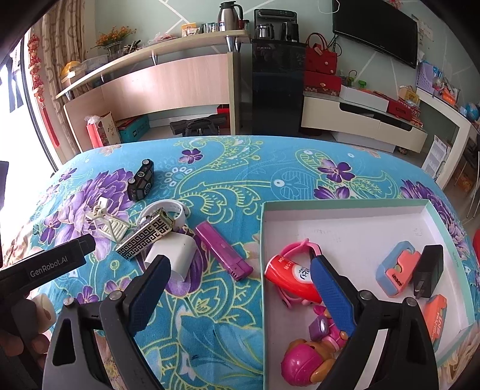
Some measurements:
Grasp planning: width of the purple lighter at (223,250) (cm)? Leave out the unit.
1.9

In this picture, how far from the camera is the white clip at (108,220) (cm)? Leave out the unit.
17.9

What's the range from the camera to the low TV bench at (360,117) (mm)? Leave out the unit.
999

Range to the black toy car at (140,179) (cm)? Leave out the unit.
23.9

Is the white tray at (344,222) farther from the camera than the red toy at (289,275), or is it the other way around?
white tray

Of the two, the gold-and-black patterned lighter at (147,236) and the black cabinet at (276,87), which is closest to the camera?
gold-and-black patterned lighter

